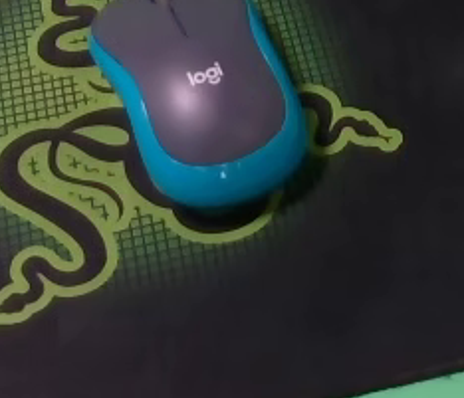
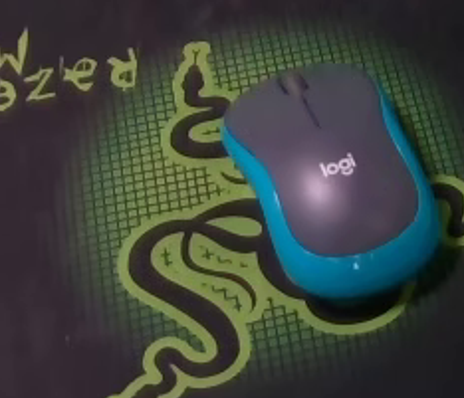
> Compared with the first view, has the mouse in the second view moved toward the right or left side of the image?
right
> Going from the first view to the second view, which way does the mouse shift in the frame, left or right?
right
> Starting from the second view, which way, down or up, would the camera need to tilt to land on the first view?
down
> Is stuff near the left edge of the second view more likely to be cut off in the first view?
yes
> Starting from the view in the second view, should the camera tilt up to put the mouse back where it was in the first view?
no
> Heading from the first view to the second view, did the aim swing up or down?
up
